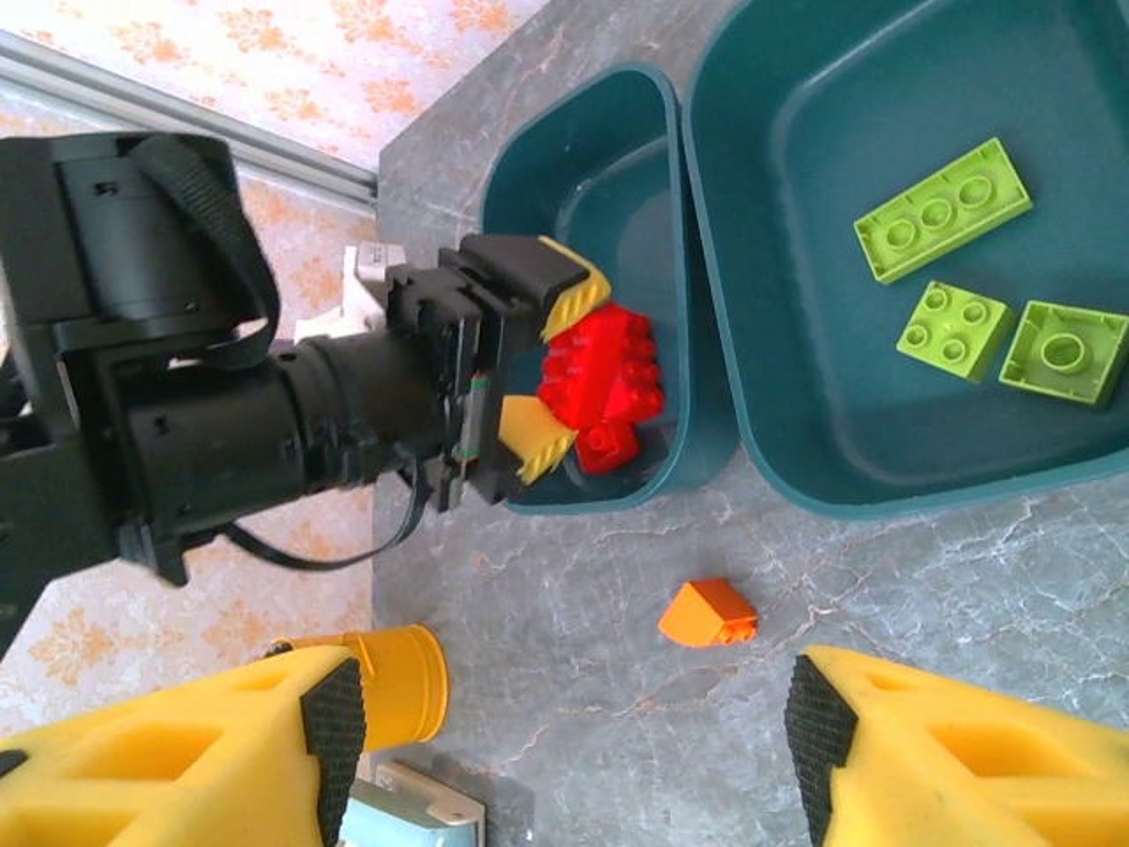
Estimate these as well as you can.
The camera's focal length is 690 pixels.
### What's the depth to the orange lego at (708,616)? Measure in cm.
Measured from the camera, the orange lego at (708,616) is 33.7 cm away.

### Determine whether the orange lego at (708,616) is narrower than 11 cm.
Yes

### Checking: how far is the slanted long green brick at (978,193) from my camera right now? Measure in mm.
The camera is separated from the slanted long green brick at (978,193) by 285 mm.

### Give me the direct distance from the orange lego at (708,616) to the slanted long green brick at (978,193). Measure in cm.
The orange lego at (708,616) and the slanted long green brick at (978,193) sit about 22.3 cm from each other.

